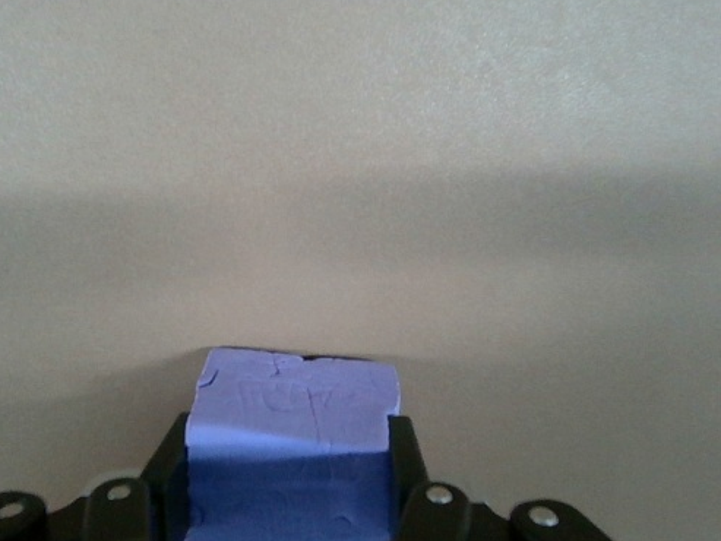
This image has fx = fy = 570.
Out of the surface at (41, 18) and the blue-violet foam cube located at (293, 454), closest to the camera is the blue-violet foam cube located at (293, 454).
The range from the camera to the surface at (604, 91) is 193 millimeters.
In camera coordinates, the surface at (198, 212) has a depth of 175 millimeters.
As for the surface at (515, 511) and the surface at (106, 284), the farther away is the surface at (106, 284).
Going straight from the blue-violet foam cube located at (293, 454) to the surface at (198, 212) covers 82 millimeters.
From the lens, the surface at (68, 398) is about 179 millimeters away.
The vector from the surface at (41, 18) to the surface at (68, 398) has a length of 117 millimeters.
The surface at (146, 354) appears at a camera distance of 181 millimeters.
